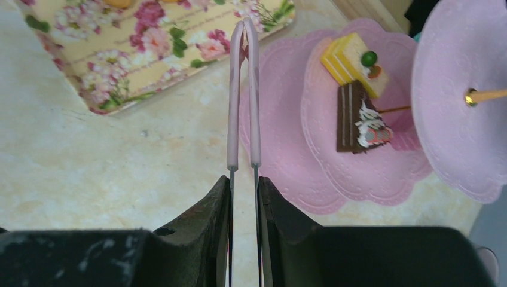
**Question:** Taking rightward in the camera view as positive, is the sideways position of the yellow cake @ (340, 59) minus that of the gripper negative or positive?
**Answer:** Positive

**Question:** Does the part of the floral tray @ (127, 51) fall inside the left half of the frame?
**Answer:** Yes

